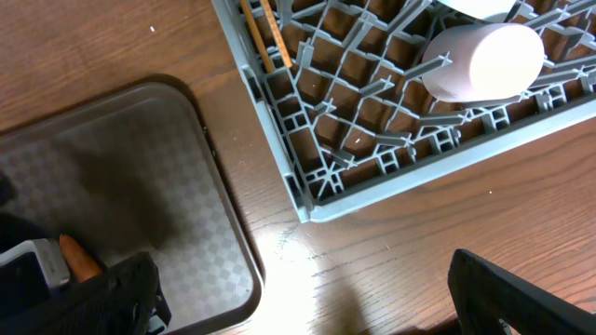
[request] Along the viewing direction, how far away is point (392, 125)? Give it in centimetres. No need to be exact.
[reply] Maybe 35 cm.
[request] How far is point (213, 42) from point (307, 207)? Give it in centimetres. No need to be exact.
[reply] It comes to 21 cm.
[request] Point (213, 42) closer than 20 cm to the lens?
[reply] no
